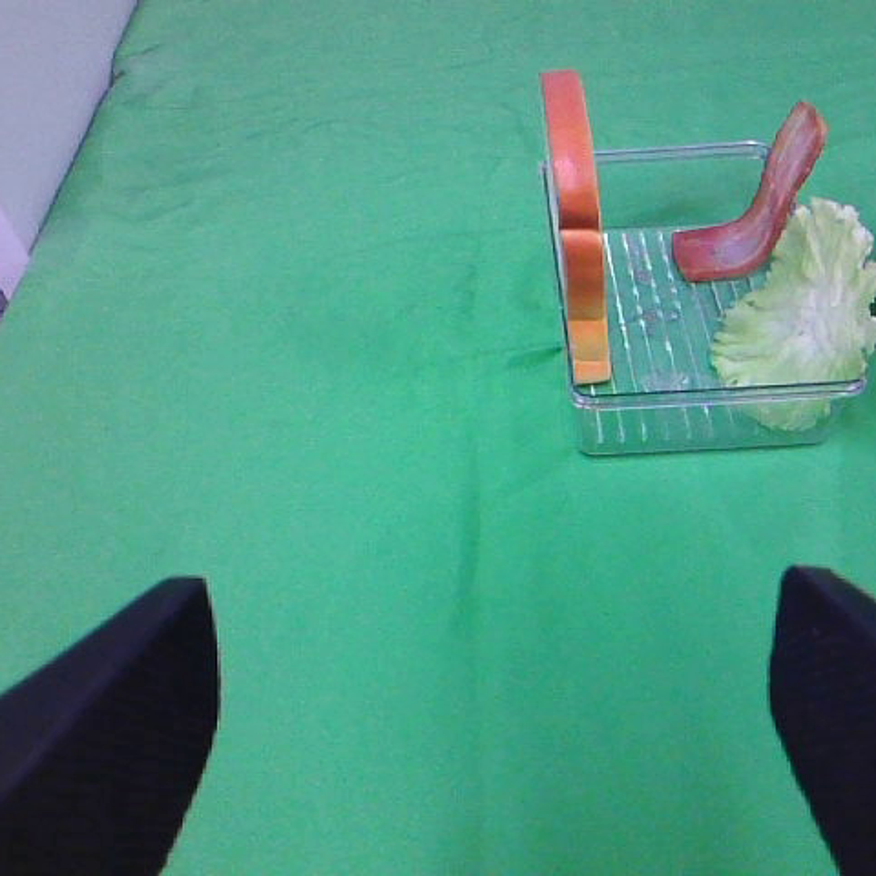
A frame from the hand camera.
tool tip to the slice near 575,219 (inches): 12
